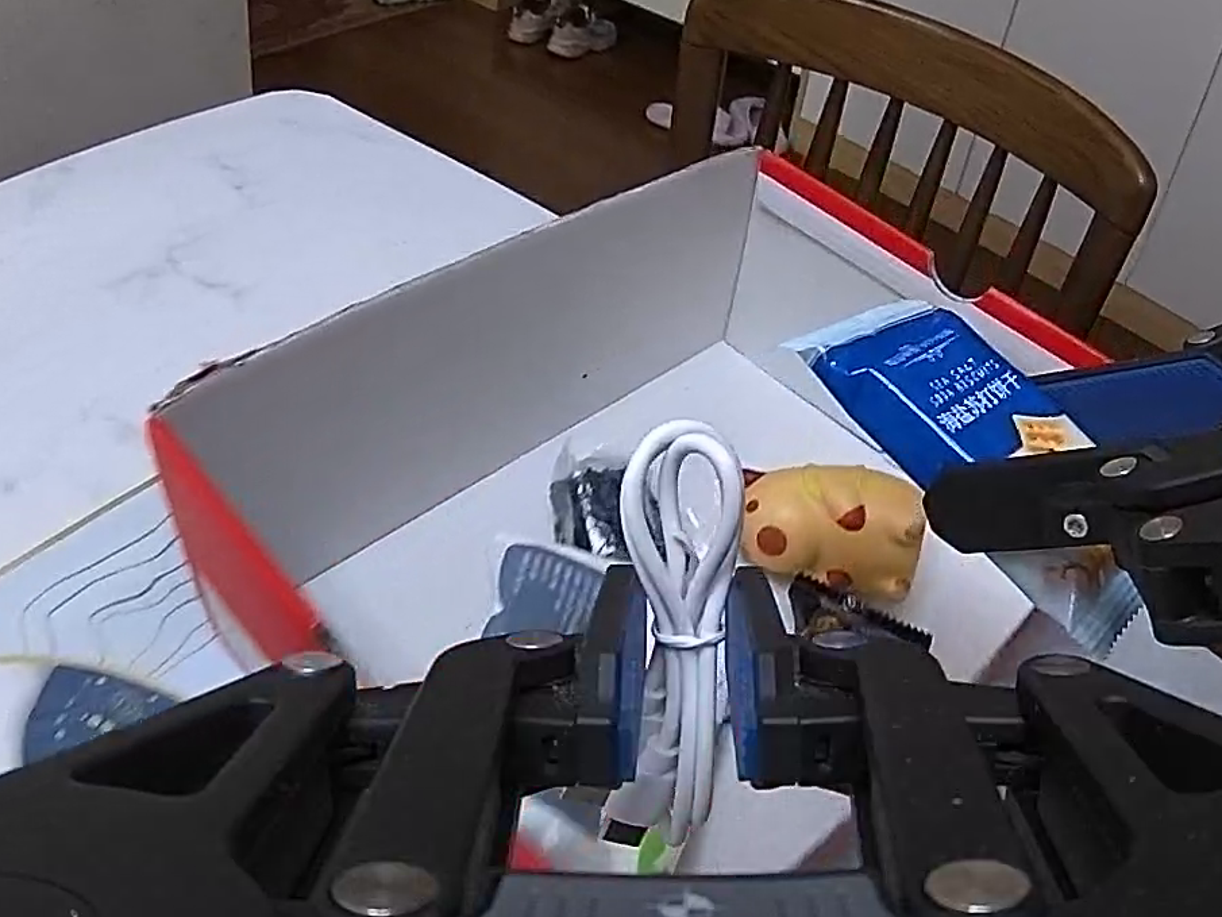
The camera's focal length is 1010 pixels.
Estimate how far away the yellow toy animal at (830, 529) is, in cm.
37.7
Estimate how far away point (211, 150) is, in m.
0.576
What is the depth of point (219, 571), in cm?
26.8
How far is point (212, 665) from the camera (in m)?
0.320
